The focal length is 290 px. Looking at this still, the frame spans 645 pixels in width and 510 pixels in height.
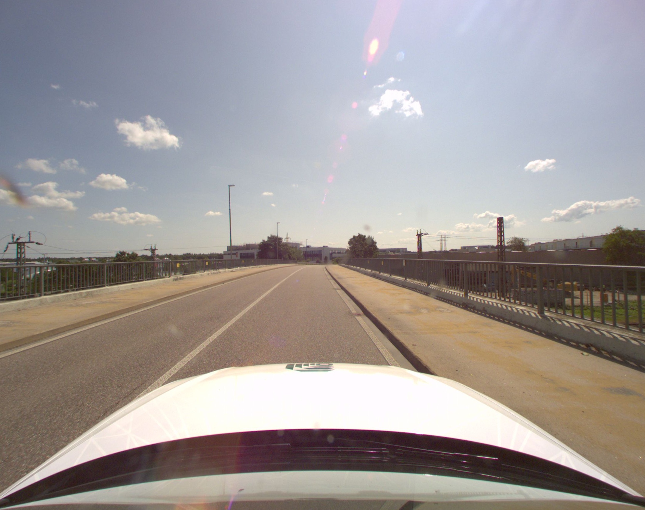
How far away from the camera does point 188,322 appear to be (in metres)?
6.51

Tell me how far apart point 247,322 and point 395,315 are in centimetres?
332

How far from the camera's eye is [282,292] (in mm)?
11806

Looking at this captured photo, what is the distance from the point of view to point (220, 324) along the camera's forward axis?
6.36 metres

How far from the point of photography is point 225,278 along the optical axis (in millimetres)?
17906

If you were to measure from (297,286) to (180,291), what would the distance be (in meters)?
5.42

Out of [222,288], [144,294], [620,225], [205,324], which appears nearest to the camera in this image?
[205,324]

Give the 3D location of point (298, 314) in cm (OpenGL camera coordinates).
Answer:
(-63, -148, -736)

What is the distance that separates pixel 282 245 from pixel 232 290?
65804 millimetres

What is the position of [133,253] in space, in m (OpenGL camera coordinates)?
(-47.02, 0.41, -68.97)

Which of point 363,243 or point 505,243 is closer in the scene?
point 505,243

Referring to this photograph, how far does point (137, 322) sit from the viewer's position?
649 cm

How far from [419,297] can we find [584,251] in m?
90.5

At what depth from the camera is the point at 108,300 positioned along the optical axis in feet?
28.7

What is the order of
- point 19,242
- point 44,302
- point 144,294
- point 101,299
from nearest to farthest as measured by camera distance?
point 44,302
point 101,299
point 144,294
point 19,242

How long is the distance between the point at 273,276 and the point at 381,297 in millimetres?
13541

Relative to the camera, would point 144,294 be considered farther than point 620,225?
No

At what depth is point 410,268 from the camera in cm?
1221

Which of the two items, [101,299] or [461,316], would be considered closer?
[461,316]

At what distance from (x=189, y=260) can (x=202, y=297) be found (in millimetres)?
8439

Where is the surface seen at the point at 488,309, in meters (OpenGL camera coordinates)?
(3.63, -1.17, -6.62)

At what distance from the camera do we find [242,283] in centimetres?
1582

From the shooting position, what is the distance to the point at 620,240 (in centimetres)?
7071
